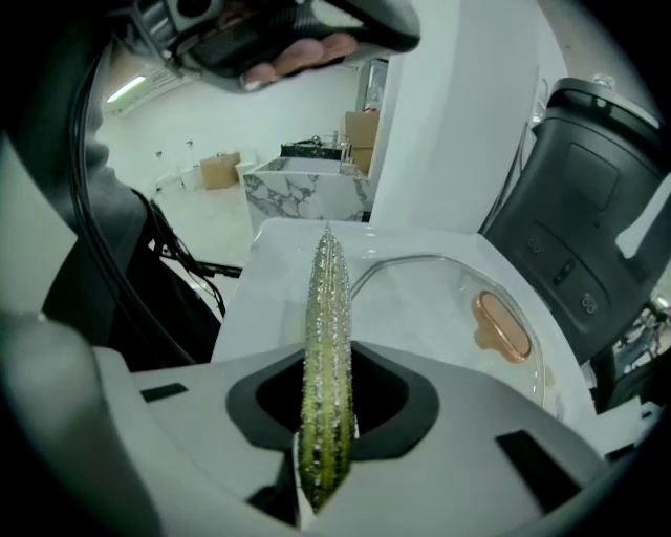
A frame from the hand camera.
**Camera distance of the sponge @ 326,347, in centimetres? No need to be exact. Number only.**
7

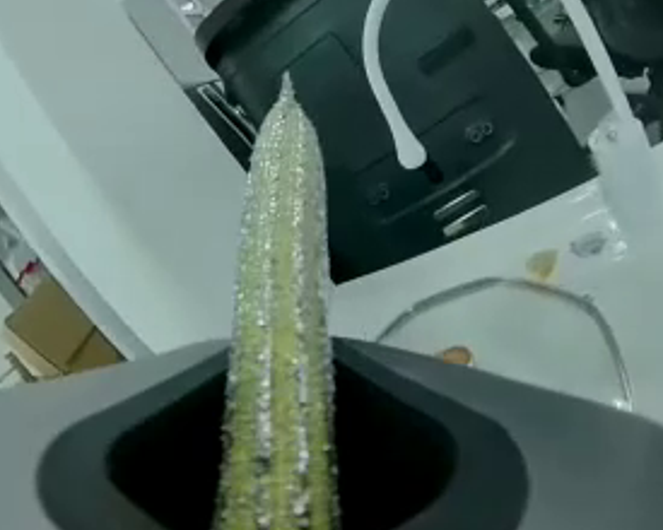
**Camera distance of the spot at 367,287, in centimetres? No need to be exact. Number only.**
59

